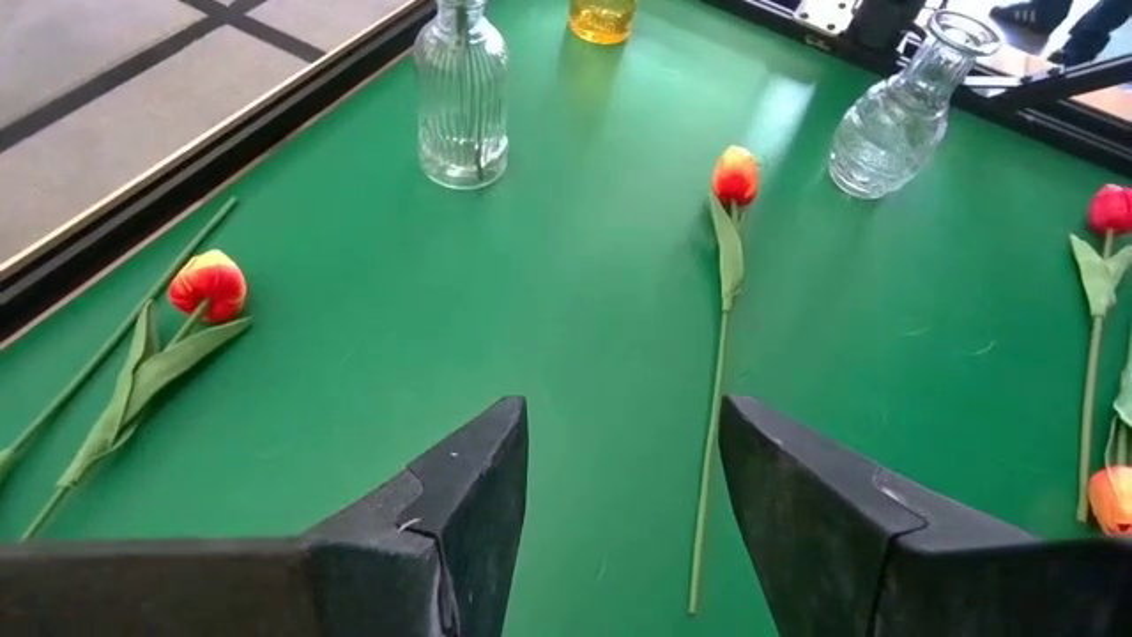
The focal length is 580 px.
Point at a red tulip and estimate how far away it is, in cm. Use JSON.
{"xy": [209, 282], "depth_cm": 31.1}
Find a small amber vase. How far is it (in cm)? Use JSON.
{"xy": [588, 27], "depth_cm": 53.4}
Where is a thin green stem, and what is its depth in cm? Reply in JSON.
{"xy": [18, 448], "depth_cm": 27.5}
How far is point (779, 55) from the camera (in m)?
0.579
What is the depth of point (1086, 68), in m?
0.521
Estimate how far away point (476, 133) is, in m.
0.382
